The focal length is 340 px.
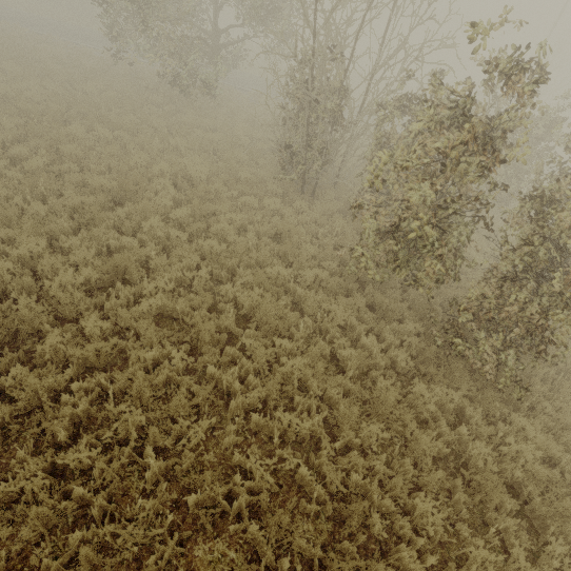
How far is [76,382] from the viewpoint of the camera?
16.2ft

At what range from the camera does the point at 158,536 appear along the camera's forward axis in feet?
13.1

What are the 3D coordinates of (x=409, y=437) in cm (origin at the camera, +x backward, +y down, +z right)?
(-524, 240, 196)

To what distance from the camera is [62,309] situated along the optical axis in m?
5.91

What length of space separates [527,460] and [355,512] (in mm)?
3013

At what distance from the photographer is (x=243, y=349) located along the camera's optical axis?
6.37 meters

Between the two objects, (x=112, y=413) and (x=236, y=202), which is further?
(x=236, y=202)

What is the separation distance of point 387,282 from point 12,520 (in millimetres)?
7979

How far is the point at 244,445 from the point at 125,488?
1557 mm

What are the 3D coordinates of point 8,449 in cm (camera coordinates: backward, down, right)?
(-439, 207, -349)

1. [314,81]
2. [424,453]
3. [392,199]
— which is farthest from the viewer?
[314,81]

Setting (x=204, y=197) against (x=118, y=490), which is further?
(x=204, y=197)

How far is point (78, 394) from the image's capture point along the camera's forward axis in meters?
4.78

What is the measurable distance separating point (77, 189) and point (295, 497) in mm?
8808

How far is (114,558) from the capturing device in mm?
3651

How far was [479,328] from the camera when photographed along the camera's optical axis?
6328mm

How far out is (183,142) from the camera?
12617 mm

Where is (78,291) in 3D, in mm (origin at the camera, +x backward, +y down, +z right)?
(-6660, 108, -3984)

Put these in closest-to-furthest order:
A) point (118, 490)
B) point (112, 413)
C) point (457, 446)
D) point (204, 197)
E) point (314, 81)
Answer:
point (118, 490) < point (112, 413) < point (457, 446) < point (204, 197) < point (314, 81)

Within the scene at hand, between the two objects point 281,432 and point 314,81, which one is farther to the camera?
point 314,81

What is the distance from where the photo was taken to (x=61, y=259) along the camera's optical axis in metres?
6.61

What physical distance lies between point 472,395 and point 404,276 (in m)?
2.60

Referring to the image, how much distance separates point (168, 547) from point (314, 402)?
2.67m
